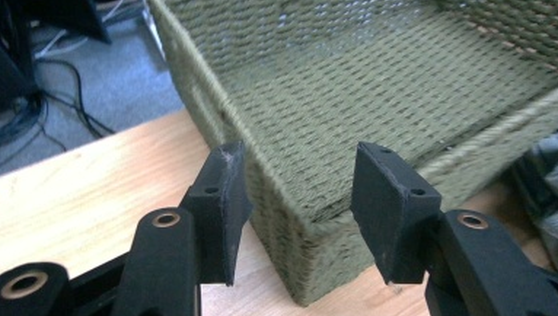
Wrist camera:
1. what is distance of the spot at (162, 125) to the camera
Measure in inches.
12.6 in
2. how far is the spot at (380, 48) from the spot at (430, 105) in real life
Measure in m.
0.106 m
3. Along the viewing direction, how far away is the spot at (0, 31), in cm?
115.9 cm
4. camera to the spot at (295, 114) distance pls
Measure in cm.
32.3 cm
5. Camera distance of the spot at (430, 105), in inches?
12.9 in
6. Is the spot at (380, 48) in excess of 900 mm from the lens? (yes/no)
No
